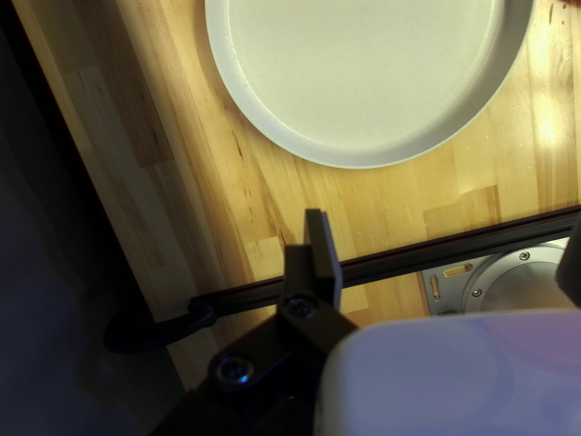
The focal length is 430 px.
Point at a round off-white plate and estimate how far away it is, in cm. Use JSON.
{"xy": [361, 78], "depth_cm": 36.1}
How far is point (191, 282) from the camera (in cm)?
44.2
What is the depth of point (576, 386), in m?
0.07
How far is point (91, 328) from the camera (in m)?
0.49
